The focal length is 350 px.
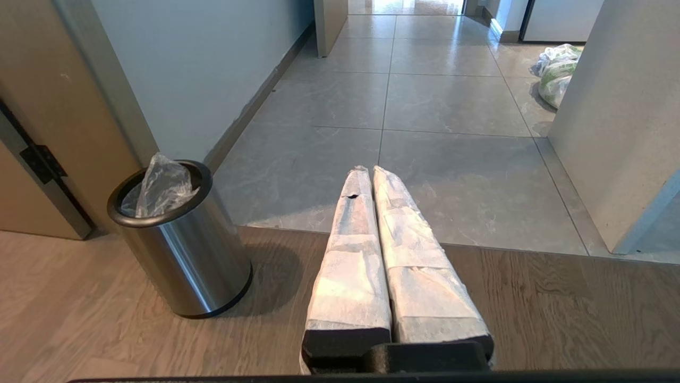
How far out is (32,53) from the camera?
0.68m

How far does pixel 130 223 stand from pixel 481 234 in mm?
898

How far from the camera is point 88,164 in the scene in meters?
0.86

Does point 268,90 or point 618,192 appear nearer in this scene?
point 618,192

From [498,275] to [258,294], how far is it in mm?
629

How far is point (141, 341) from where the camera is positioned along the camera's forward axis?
794 millimetres

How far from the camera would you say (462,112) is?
5.182ft

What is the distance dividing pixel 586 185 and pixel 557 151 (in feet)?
0.82

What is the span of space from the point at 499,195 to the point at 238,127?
1.03m

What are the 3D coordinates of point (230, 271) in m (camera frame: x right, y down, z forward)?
(-0.259, 0.171, 0.812)

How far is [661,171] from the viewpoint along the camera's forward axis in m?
0.78

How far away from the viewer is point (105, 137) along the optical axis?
0.79 meters

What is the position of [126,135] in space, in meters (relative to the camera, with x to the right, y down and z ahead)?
(-0.490, -0.146, 0.784)

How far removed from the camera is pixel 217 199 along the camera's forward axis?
0.74m

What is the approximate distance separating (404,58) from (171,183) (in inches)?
68.81

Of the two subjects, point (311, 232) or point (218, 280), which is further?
point (311, 232)

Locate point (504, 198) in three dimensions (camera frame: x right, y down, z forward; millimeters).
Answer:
(547, -3, 1148)

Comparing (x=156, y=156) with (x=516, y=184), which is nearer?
(x=156, y=156)

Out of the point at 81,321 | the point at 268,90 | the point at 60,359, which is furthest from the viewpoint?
the point at 268,90

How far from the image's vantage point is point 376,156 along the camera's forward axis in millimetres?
1327

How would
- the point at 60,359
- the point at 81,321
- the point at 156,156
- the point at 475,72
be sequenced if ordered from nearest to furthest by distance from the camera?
the point at 156,156
the point at 60,359
the point at 81,321
the point at 475,72

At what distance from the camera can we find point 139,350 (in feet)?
2.56

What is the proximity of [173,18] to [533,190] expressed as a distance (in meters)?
1.25
